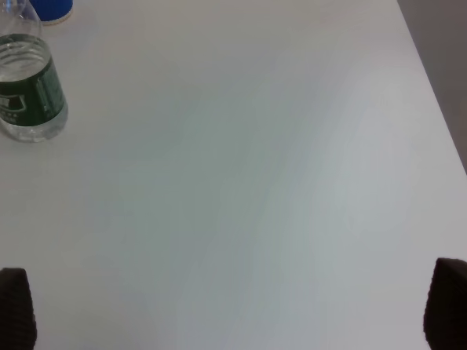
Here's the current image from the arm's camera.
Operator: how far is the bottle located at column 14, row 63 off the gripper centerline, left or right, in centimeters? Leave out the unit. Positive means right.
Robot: -16.0
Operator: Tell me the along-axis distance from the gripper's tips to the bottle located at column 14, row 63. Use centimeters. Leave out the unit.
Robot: 27.9
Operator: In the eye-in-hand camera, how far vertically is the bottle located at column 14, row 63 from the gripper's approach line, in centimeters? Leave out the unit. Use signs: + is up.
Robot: 2.5
